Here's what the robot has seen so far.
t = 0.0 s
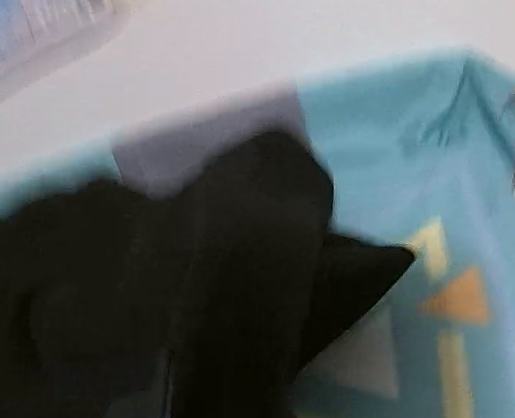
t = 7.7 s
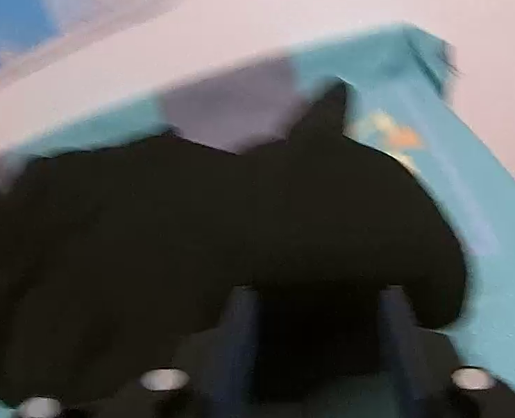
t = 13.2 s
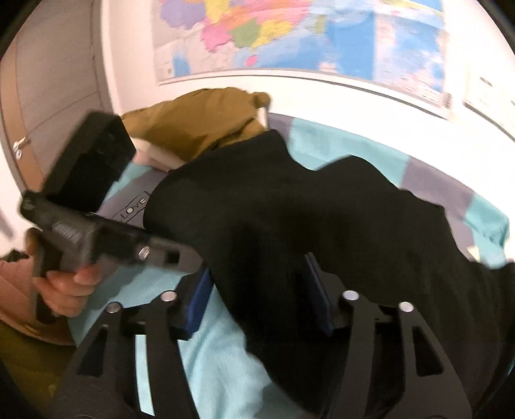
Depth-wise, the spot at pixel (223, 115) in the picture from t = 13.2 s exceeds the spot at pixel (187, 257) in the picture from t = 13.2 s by 20 centimetres.
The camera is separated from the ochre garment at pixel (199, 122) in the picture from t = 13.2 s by 29 centimetres.
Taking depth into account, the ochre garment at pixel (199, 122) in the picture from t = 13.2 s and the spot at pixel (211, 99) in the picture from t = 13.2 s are 8 centimetres apart.
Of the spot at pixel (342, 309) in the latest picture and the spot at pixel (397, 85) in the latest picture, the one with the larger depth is the spot at pixel (397, 85) in the latest picture.
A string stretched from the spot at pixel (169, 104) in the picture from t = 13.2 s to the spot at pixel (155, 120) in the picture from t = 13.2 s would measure 5 centimetres.
